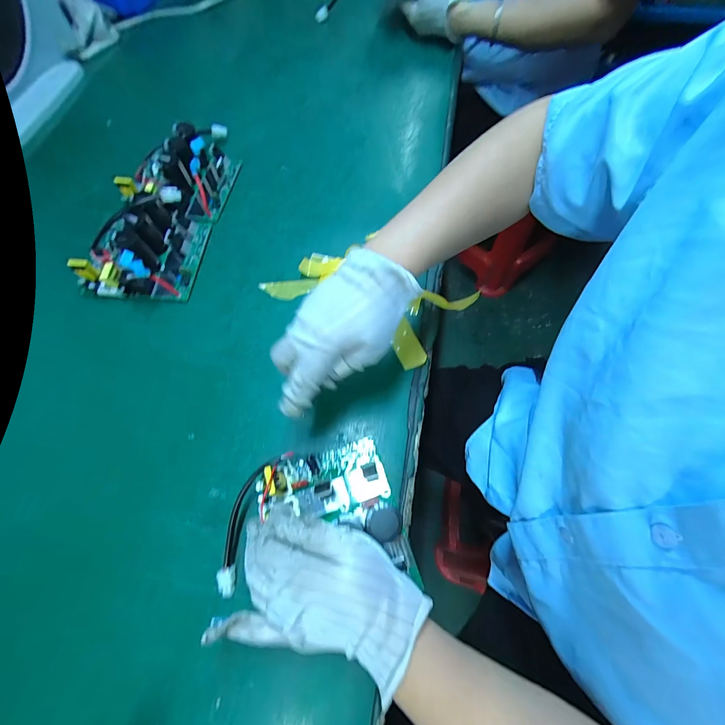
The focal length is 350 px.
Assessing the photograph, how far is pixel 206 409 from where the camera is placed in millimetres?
380

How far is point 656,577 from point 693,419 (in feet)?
0.284

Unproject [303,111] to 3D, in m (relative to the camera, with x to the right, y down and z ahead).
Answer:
(-0.100, -0.422, 0.593)

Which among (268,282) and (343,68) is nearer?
(268,282)

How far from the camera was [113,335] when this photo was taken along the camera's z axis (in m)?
0.415

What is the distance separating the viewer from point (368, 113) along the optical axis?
582 mm

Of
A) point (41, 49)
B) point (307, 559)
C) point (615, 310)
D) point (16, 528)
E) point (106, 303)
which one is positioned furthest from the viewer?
point (41, 49)

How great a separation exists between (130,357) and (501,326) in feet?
3.723

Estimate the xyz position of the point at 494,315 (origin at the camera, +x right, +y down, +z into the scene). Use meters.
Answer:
(0.476, -0.169, 1.268)

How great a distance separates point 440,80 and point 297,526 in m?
0.705

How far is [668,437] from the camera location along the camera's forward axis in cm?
18.8

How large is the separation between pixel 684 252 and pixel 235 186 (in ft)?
1.698

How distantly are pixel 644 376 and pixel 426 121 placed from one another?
0.531 m

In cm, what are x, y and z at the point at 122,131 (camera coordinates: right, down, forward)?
(-40.6, -39.0, 59.7)

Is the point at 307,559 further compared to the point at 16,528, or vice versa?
the point at 16,528

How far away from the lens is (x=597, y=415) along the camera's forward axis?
21.7 centimetres

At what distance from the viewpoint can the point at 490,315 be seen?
1.267m

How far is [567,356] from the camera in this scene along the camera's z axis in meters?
0.248

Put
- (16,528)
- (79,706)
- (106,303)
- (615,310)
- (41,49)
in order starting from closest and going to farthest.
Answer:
(615,310) < (79,706) < (16,528) < (106,303) < (41,49)

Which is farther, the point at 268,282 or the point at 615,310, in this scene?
the point at 268,282

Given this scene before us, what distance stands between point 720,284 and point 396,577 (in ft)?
0.832

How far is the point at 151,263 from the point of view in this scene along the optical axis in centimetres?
43.6

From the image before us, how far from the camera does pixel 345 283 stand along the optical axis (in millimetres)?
285
